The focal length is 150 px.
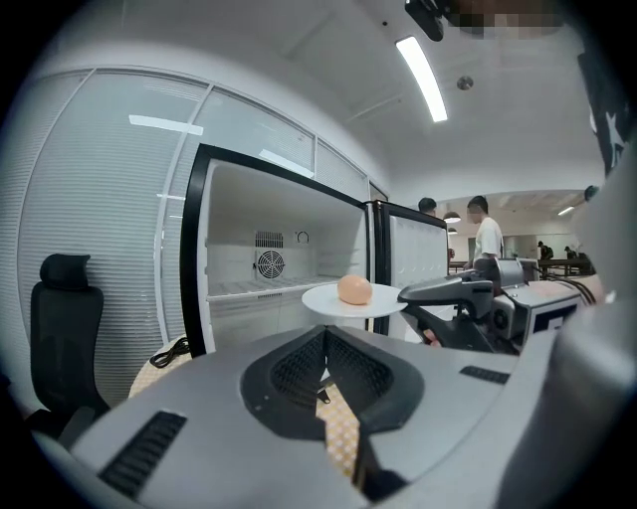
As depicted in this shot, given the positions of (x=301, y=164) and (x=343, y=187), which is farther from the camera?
(x=343, y=187)

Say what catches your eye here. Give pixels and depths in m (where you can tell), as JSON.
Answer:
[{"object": "egg", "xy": [355, 289], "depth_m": 0.197}, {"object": "plate", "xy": [327, 302]}]

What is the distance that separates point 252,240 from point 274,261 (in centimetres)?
9.0

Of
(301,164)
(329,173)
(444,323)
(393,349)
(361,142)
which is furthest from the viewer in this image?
(361,142)

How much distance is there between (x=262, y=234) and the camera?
0.42 m

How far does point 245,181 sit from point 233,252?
0.21m

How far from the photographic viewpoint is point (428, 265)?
464 mm

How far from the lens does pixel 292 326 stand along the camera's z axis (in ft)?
1.53

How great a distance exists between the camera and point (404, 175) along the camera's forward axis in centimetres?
261.9

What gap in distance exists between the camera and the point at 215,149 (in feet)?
0.54

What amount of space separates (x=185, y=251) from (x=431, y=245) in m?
0.66

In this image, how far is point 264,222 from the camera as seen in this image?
16.58 inches

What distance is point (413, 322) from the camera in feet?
0.50

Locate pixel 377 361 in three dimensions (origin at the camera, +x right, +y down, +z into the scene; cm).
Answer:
(2.8, 5.3, 6.2)

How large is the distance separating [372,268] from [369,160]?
2558 mm

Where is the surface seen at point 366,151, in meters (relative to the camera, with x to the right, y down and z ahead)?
(0.784, -1.741, 2.194)

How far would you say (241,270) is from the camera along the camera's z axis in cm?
37.9

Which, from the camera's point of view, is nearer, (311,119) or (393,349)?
(393,349)
